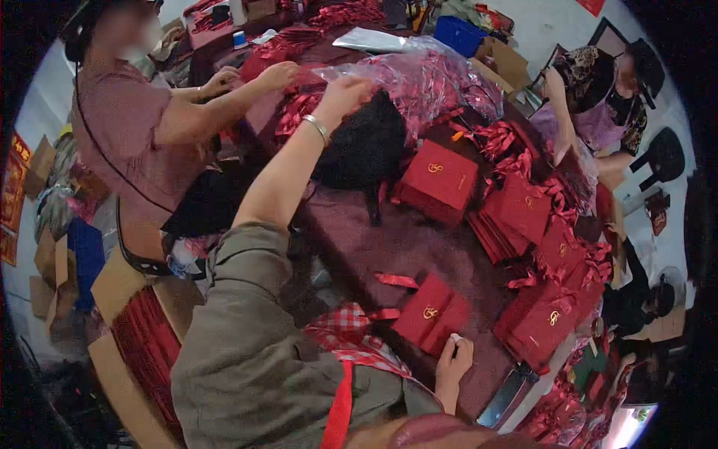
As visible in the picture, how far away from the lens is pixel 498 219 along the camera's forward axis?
1.529 ft

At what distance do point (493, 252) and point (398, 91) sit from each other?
466mm

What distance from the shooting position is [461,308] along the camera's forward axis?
42.9cm

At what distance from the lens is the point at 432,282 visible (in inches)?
17.68

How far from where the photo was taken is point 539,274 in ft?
1.360

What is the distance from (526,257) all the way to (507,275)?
7.3cm

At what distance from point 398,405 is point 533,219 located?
526 mm

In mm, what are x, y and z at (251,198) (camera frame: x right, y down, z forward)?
(-140, -43, 296)

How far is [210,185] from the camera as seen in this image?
54.9 centimetres

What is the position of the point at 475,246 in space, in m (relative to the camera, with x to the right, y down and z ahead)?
(0.287, 0.042, 0.476)

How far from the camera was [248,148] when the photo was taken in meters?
0.587

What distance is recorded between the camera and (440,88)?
0.561 m

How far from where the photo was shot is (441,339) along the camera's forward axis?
0.413 meters

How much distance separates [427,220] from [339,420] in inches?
16.74

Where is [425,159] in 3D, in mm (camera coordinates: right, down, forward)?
(162, -152, 471)

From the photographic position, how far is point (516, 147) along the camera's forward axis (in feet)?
1.685
